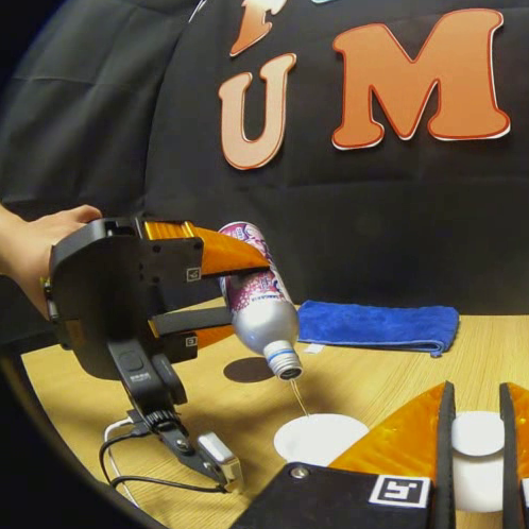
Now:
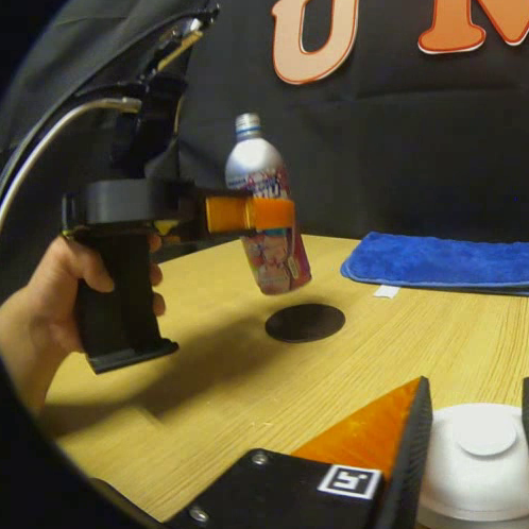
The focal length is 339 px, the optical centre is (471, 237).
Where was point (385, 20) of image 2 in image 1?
[308, 110]
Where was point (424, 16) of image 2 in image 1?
[337, 111]
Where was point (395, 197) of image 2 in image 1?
[325, 270]
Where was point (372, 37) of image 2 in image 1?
[298, 129]
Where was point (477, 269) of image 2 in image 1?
[384, 330]
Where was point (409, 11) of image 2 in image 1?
[325, 107]
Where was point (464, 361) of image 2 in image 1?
[357, 400]
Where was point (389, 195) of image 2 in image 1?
[320, 269]
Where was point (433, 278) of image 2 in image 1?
[350, 339]
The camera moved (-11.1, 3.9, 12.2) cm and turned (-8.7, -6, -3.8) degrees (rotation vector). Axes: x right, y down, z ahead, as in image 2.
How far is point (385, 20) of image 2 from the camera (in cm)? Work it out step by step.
Same point in image 1: (308, 110)
Lens distortion: too large to triangulate
Depth by eye: about 49.2 cm
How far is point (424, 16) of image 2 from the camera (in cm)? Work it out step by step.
Same point in image 1: (337, 111)
Lens distortion: too large to triangulate
Depth by eye: about 47.5 cm
